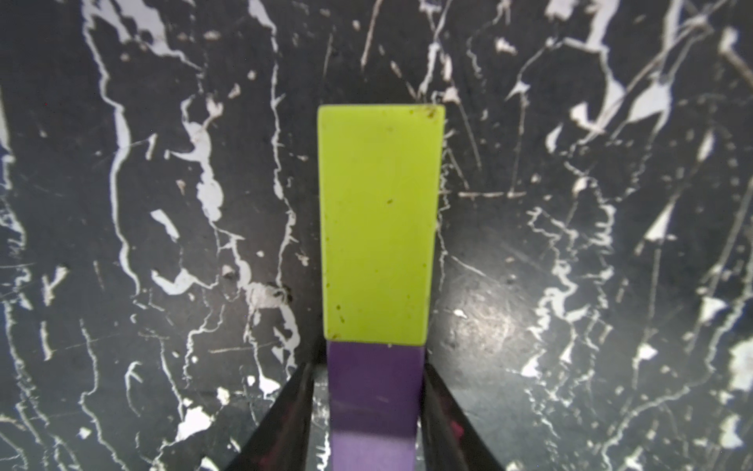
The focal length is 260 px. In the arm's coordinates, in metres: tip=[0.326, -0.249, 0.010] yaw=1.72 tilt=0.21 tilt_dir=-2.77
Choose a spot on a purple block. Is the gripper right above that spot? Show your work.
Purple block: at (375, 371)
Spot straight below the gripper: (369, 379)
Error right in the image ≈ 0.002 m
Error up in the image ≈ 0.015 m
Image right, in the arm's axes = (cos(yaw), sin(yaw)) = (cos(1.72), sin(1.72)) = (-0.149, 0.989)
Image up, in the arm's axes = (-sin(yaw), cos(yaw)) = (-0.989, -0.149)
Move = error right × image right + error up × image up = 0.002 × (-0.149, 0.989) + 0.015 × (-0.989, -0.149) = (-0.015, 0.000) m
New position = tip + move = (0.326, -0.249) + (-0.015, 0.000) = (0.311, -0.249) m
Length of the move = √((-0.015)² + 0.000²) = 0.015 m
Lined up (within 0.02 m)? 0.015 < 0.02, so yes
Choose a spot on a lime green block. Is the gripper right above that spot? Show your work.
Lime green block: at (380, 143)
Spot straight below the gripper: (369, 379)
Error right in the image ≈ 0.004 m
Error up in the image ≈ 0.076 m
Image right, in the arm's axes = (cos(yaw), sin(yaw)) = (cos(1.72), sin(1.72)) = (-0.149, 0.989)
Image up, in the arm's axes = (-sin(yaw), cos(yaw)) = (-0.989, -0.149)
Move = error right × image right + error up × image up = 0.004 × (-0.149, 0.989) + 0.076 × (-0.989, -0.149) = (-0.076, -0.007) m
New position = tip + move = (0.326, -0.249) + (-0.076, -0.007) = (0.250, -0.256) m
Length of the move = √((-0.076)² + (-0.007)²) = 0.076 m
Lined up (within 0.02 m)? 0.076 ≥ 0.02, so no
